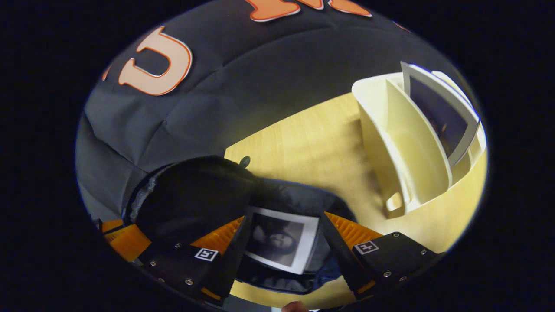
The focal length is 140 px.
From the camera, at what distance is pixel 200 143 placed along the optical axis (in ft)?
1.794

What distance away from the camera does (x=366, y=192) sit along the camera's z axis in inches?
10.16

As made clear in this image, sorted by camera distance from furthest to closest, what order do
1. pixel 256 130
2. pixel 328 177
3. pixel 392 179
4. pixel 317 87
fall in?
pixel 256 130
pixel 317 87
pixel 328 177
pixel 392 179

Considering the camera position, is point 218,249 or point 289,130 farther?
point 289,130

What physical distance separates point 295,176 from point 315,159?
7.6 centimetres

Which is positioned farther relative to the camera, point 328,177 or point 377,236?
point 328,177

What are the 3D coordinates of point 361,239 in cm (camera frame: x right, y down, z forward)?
(6.4, 7.0, 7.6)

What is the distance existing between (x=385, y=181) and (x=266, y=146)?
15.70 inches

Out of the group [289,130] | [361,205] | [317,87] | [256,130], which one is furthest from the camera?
[256,130]

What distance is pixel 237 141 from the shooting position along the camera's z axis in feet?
1.966

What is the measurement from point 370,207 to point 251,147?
46.2 cm

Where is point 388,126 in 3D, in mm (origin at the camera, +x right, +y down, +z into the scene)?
(264, -92, 249)

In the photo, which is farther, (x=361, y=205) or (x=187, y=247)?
(x=361, y=205)

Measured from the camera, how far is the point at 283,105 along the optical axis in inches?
17.43

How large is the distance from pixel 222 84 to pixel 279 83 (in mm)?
165

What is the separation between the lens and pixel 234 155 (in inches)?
22.47

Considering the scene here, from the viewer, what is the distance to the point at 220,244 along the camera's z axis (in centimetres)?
8.3

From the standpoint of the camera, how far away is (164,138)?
0.437m

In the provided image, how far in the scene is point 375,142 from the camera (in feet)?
0.621

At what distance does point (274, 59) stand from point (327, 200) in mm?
398

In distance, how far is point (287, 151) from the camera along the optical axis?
43.4 cm

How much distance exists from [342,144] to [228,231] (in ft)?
1.135

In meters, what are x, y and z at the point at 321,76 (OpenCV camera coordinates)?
(0.130, -0.287, 0.335)
